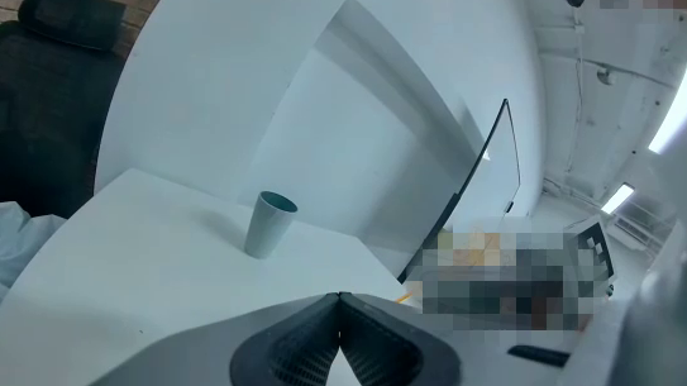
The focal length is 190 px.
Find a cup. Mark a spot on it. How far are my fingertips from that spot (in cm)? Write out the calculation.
Where the fingertips would meet: pixel (346, 290), depth ≈ 11.0 cm
Cup: pixel (270, 224), depth ≈ 32.2 cm
Forward = object depth - fingertip depth = 32.2 - 11.0 = 21.2 cm
Right of the fingertips ≈ -11.8 cm
Down from the fingertips ≈ -1.5 cm
Straight-line distance = √(forward² + right² + down²) = √(21.2² + (-11.8)² + (-1.5)²) = 24.3 cm
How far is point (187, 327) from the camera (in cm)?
16.3
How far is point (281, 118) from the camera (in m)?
0.623
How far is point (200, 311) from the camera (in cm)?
19.1
